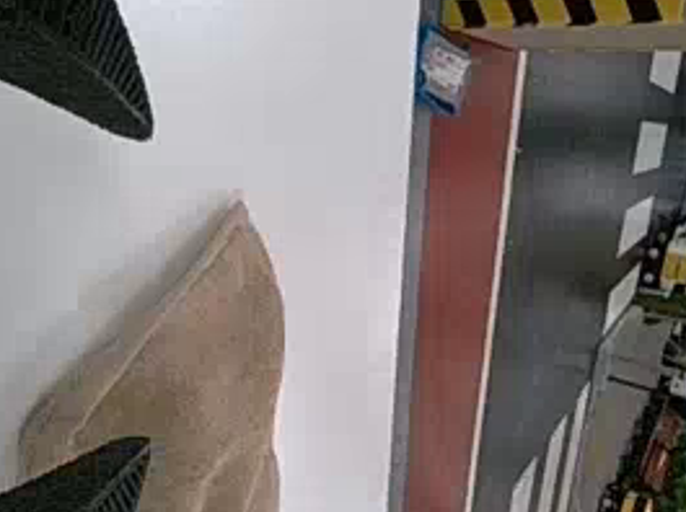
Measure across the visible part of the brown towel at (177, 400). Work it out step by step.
Actual span ≈ 13.1 cm
Opposite edges: (46, 396), (274, 404)
Span in the image = √((274 - 46)² + (404 - 396)²) = 228 px
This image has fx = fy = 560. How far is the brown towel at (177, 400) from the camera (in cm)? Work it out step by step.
Distance = focal length · actual span / span in the image = 560 · 13.1 / 228 = 32.2 cm
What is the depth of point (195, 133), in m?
0.319
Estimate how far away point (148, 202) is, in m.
0.303
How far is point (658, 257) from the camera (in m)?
8.260
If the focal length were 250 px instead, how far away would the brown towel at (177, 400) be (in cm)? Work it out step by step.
Distance = focal length · actual span / span in the image = 250 · 13.1 / 228 = 14.4 cm
